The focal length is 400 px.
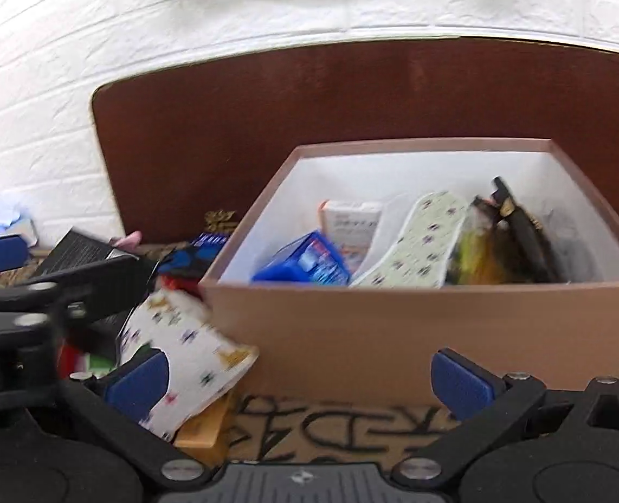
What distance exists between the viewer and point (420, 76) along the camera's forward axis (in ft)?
1.350

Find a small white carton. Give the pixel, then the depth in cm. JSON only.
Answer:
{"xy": [354, 223], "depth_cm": 43.4}

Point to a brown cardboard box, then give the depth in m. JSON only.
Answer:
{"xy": [427, 331], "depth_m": 0.238}

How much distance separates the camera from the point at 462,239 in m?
0.356

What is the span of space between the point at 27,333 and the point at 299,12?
0.466 meters

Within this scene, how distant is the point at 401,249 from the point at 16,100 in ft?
2.195

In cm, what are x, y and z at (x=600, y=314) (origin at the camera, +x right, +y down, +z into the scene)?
(18.0, 3.8, 20.1)

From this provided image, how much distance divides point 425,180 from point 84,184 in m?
0.527

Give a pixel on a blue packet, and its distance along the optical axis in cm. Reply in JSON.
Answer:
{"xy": [308, 264], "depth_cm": 31.7}

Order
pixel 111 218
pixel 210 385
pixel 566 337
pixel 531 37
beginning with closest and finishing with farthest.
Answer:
pixel 566 337
pixel 210 385
pixel 531 37
pixel 111 218

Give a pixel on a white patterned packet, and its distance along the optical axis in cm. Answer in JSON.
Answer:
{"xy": [182, 356], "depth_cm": 26.9}

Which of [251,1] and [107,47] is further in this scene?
[107,47]

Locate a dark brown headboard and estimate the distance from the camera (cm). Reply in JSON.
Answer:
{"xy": [400, 98], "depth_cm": 43.0}

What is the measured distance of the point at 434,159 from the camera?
440mm

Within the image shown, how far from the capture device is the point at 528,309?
0.211 meters

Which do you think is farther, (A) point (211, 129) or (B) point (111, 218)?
(B) point (111, 218)

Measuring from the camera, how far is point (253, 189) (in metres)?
0.527

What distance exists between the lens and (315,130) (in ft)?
1.540

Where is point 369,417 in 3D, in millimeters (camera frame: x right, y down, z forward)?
(46, 125, 286)

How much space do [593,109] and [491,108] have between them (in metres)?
0.136

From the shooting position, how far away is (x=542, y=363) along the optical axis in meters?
0.234

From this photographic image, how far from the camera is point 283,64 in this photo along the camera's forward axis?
437 mm
